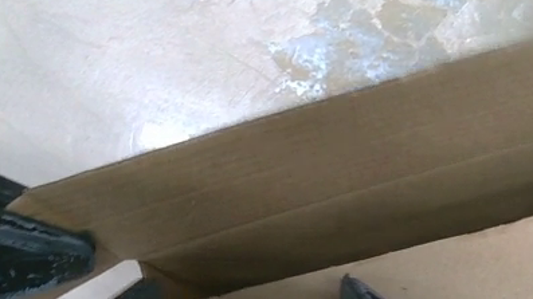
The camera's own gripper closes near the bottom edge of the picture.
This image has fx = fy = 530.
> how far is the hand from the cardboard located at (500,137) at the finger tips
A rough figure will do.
Roughly 0.08 m.
